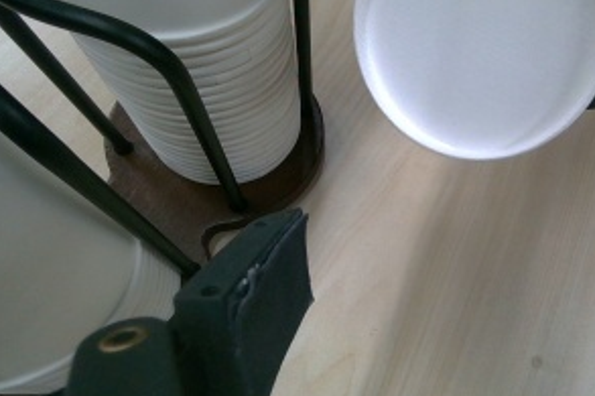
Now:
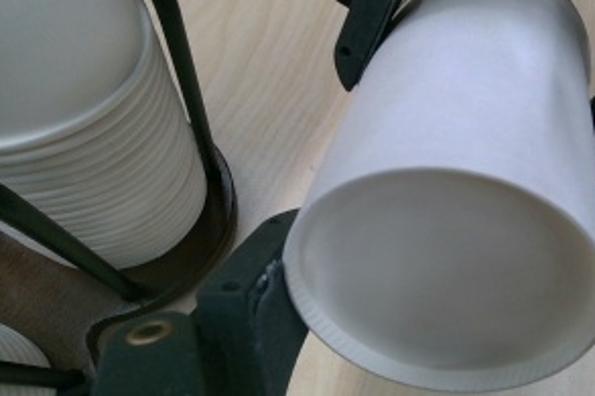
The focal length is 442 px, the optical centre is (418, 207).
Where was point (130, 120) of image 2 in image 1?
[264, 33]
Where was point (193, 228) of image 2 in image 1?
[289, 156]
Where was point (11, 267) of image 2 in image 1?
[144, 176]
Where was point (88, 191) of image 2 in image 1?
[224, 95]
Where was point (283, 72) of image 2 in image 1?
hidden
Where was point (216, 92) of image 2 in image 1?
hidden
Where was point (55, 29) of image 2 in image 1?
out of view
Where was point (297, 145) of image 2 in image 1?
hidden
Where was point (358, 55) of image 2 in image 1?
moved
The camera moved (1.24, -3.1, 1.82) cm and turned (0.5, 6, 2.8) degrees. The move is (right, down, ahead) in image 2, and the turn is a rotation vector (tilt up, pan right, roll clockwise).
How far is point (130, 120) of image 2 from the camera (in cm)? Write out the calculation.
Same point in image 1: (264, 33)
Lens distortion: small
Corrected for the turn = (264, 33) rotated by (-0.5, -6, -2.8) degrees = (202, 39)
Disparity in y = 39 - 120 = -81 px
Pixels from centre = 39 - 207 = -168 px
Depth = (focal length × move down - pixels from centre × move ahead) / disparity = (442 × (-3.1) - (-168) × 1.82) / (-81) = (-1370.2 - (-305.76)) / (-81) = -1064.44 / (-81) = 13.1 cm
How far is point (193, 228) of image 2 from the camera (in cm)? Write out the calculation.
Same point in image 1: (289, 156)
Lens distortion: small
Corrected for the turn = (289, 156) rotated by (-0.5, -6, -2.8) degrees = (235, 166)
Disparity in y = 166 - 228 = -62 px
Pixels from centre = 166 - 207 = -41 px
Depth = (focal length × move down - pixels from centre × move ahead) / disparity = (442 × (-3.1) - (-41) × 1.82) / (-62) = (-1370.2 - (-74.62)) / (-62) = -1295.58 / (-62) = 20.9 cm
